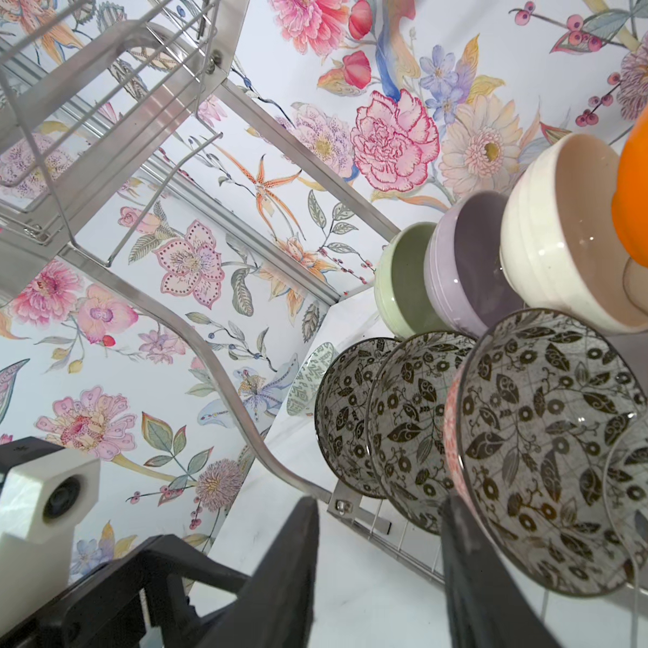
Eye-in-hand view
**Question:** Hey, is the pale green bowl seen at (400, 281) within 400 mm of your fingertips right now? (Y/N)
**Answer:** Y

**Question:** Robot self-check: advance 50 mm in gripper direction; still short of the end patterned bowl seen at (555, 449)? (Y/N)
**Answer:** Y

**Question:** Horizontal alignment with the end patterned bowl seen at (555, 449) requires moving which way, left or right?
**Answer:** right

